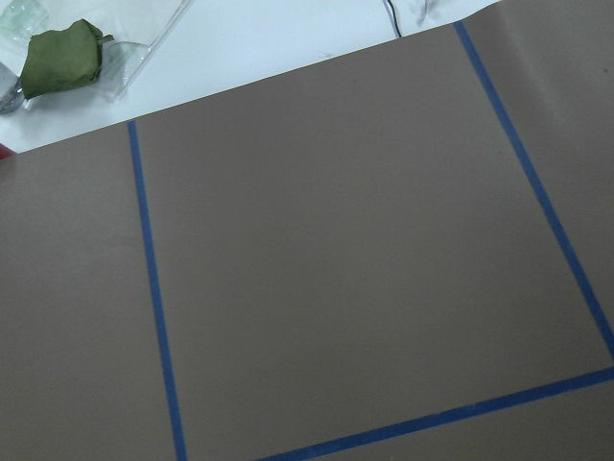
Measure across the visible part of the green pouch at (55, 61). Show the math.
Physical size ~ 10.8 cm
Edges: (22, 72), (101, 46)
Apparent size = sqrt((101 - 22)**2 + (72 - 46)**2) = 83 px
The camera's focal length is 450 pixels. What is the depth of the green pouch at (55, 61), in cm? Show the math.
Distance = focal length * physical size / apparent size = 450 * 10.8 / 83 = 58.6 cm
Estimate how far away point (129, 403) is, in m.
0.406
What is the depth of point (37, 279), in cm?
45.6
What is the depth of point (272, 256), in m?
0.430
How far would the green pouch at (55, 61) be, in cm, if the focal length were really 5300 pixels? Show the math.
Distance = focal length * physical size / apparent size = 5300 * 10.8 / 83 = 689.6 cm
